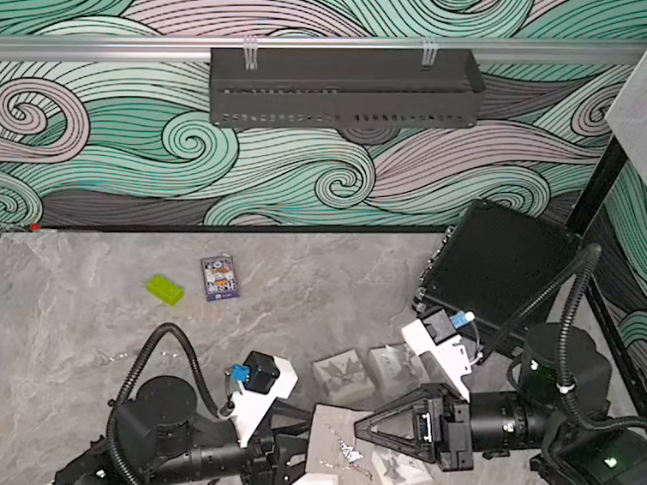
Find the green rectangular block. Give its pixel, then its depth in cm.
(160, 285), 112.0 cm
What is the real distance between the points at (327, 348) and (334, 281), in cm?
15.4
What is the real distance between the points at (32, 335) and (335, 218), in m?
0.62
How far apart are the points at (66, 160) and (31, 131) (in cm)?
8.2
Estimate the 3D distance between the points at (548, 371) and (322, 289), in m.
0.63
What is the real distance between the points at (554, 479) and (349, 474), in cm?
40.9
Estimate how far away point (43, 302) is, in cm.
112.3
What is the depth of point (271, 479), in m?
0.62
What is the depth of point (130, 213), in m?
1.24
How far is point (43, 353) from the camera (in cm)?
105.1
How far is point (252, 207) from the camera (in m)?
1.22
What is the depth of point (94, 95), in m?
1.06
